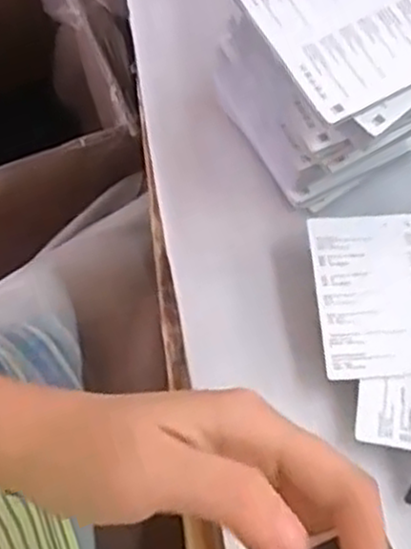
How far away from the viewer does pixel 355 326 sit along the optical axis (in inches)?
16.30

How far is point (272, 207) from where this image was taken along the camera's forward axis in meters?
0.453

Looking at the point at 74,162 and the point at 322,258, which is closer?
the point at 322,258

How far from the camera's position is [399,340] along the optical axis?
41.3 centimetres

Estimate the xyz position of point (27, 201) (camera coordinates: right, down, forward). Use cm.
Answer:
(-15.9, -6.5, 66.6)

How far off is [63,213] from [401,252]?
35.0 cm

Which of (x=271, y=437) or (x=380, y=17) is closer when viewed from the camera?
(x=271, y=437)

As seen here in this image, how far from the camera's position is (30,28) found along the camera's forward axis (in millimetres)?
976

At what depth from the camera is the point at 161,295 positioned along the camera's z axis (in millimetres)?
453

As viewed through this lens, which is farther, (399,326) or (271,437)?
(399,326)

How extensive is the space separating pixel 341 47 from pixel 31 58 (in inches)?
29.16

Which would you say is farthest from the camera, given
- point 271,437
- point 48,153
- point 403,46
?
point 48,153

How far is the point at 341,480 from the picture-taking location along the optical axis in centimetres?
24.3

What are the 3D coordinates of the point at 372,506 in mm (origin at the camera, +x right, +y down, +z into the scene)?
(51, 70, 242)

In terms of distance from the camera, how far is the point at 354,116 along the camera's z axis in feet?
1.228

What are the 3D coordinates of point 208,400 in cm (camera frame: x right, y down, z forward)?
(0.1, 4.1, 25.6)

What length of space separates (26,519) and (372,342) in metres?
0.205

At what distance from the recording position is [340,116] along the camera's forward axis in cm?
37.3

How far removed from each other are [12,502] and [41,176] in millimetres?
325

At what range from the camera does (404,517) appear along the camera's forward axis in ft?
1.307

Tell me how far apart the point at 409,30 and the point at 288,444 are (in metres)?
0.245

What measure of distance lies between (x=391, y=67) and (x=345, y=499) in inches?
9.02

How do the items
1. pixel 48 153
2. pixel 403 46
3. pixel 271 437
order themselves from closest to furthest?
pixel 271 437
pixel 403 46
pixel 48 153
